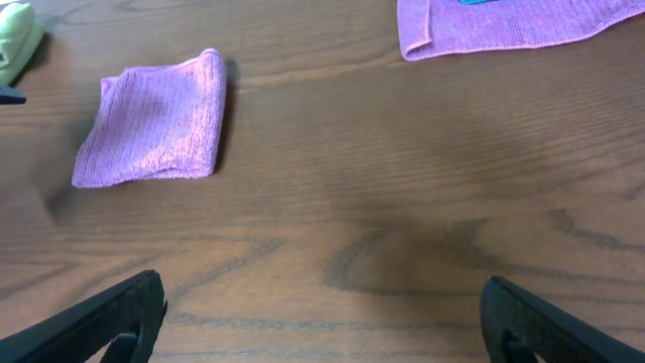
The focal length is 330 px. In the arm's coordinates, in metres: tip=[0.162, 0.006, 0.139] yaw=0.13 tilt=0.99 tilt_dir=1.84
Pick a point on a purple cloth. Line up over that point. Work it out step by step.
Purple cloth: pixel (153, 137)
Spot straight below the gripper: (365, 344)
Error right in the picture: about -0.204 m
Error up in the picture: about 0.191 m
Picture right, in the arm's axes = (cos(yaw), sin(yaw)) = (cos(0.13), sin(0.13)) = (0.992, 0.130)
Picture up, in the arm's axes = (-sin(yaw), cos(yaw)) = (-0.130, 0.992)
Move = error right * picture right + error up * picture up = -0.204 * (0.992, 0.130) + 0.191 * (-0.130, 0.992) = (-0.227, 0.163) m
Goal = tip + move = (0.162, 0.006) + (-0.227, 0.163) = (-0.065, 0.169) m
Distance to move = sqrt((-0.227)^2 + 0.163^2) = 0.279 m
Lined up to begin with (within 0.02 m)? 0.279 >= 0.02, so no
